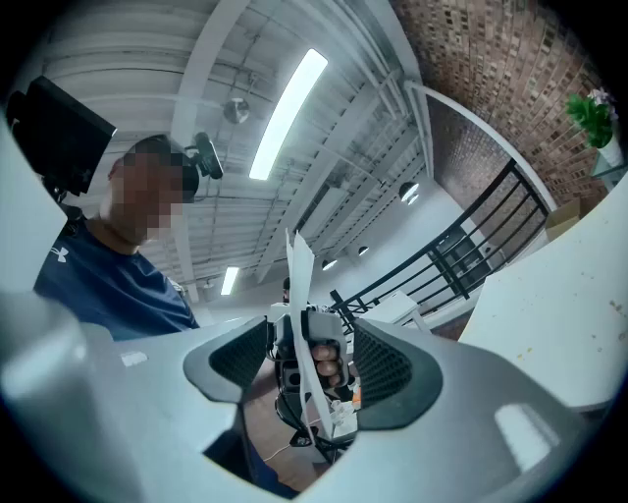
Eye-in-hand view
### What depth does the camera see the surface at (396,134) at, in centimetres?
250.8 centimetres

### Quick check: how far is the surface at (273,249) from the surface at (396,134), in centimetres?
375.8 centimetres

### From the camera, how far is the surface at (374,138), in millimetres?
2203 millimetres

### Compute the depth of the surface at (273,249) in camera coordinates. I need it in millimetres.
3250 millimetres

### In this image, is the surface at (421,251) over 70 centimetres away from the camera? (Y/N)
Y

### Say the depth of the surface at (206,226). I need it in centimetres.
199.1 centimetres

